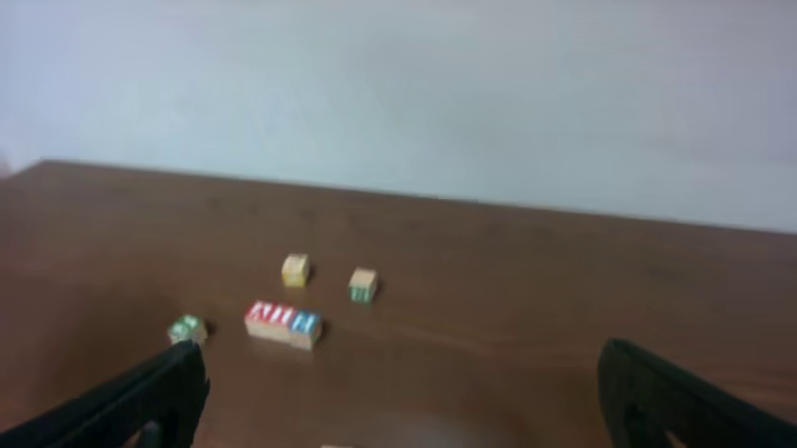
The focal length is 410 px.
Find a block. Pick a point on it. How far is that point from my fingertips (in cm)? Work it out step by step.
Where the fingertips would meet: at (393, 370), depth ≈ 9.5 cm
Block: at (297, 261), depth ≈ 58.8 cm
Ahead = object depth − fingertip depth = 58.8 − 9.5 = 49.3 cm
Right of the fingertips ≈ -14.2 cm
Down from the fingertips ≈ 2.3 cm
Straight-line distance = √(ahead² + right² + down²) = √(49.3² + (-14.2)² + 2.3²) = 51.4 cm
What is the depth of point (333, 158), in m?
0.826
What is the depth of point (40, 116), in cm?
97.0
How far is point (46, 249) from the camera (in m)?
0.676
